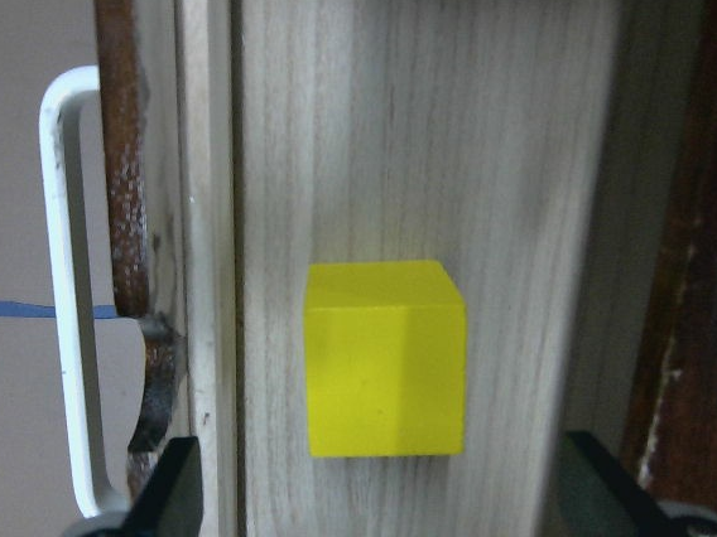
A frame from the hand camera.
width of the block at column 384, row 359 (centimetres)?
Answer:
4.9
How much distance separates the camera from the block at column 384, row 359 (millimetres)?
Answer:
176
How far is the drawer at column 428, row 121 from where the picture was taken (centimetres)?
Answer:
20.8
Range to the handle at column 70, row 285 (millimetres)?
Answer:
188
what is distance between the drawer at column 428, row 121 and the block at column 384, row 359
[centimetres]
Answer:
8.6
